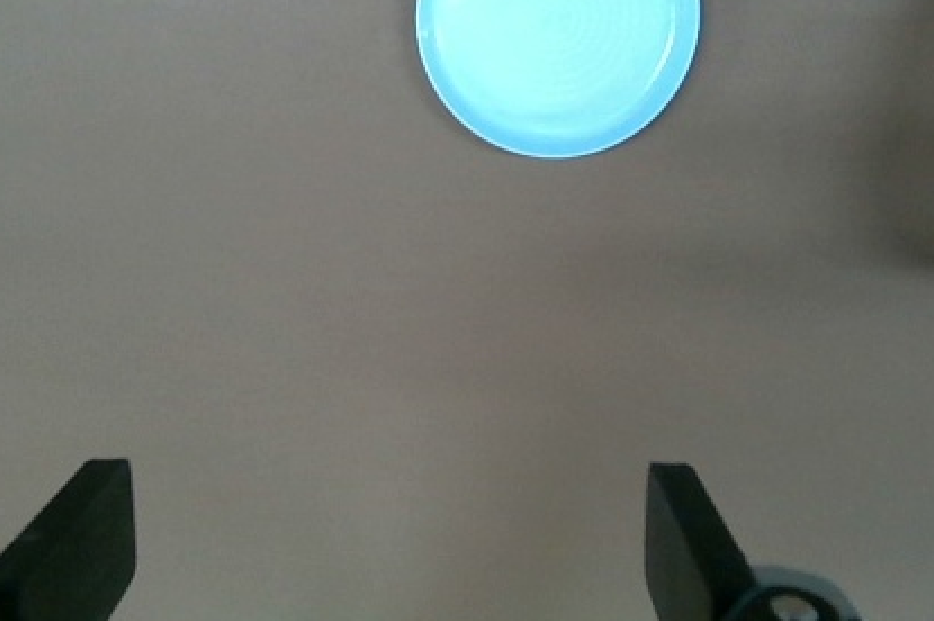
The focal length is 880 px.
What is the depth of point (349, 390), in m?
0.66
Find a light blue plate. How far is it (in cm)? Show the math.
Pixel: (559, 3)
Edges: (417, 14), (698, 14)
Apparent size = 698 - 417 = 281 px
Actual size: about 18.5 cm
Depth = focal length * actual size / apparent size = 880 * 18.5 / 281 = 57.9 cm
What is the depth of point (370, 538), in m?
0.68
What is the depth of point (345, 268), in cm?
64.0
